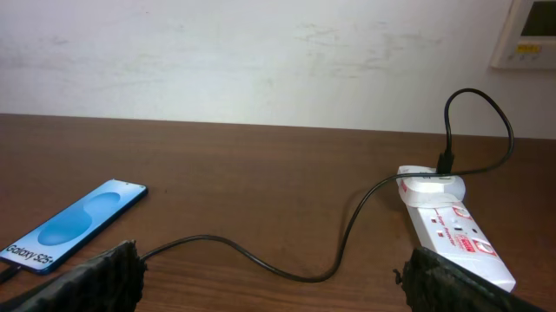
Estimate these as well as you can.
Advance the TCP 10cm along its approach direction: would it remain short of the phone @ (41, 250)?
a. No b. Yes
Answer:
b
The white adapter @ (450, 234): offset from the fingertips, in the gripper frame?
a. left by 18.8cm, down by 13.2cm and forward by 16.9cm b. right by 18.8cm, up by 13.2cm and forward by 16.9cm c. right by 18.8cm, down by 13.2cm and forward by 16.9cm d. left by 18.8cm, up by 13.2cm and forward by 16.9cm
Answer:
c
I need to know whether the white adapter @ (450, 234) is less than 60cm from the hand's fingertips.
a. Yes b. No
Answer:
a
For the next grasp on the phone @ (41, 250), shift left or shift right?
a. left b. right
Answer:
a
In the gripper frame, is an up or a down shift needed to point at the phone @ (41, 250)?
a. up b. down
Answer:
b
